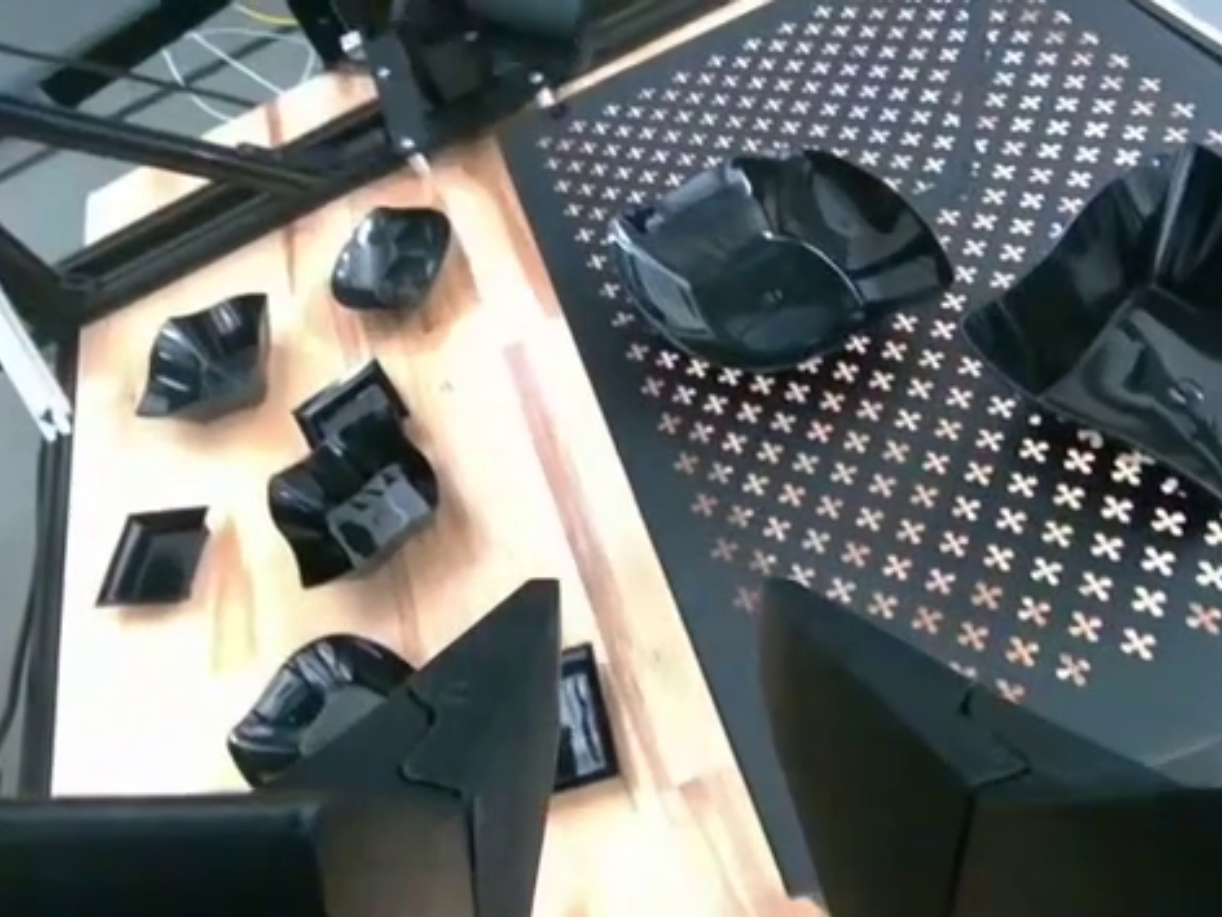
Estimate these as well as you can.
Operator: If the rounded plate at x=775, y=247 had to go to where the squarer plate at x=1179, y=348 is, what would the move be in the camera's left/right, up/down and forward/back directions? Use centimetres. Positive means right and down and forward. Return JSON.
Robot: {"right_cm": 10.3, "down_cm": 3.4, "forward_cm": -2.8}
Operator: Is the rounded plate at x=775, y=247 under 13cm across? Return JSON.
Robot: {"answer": true}
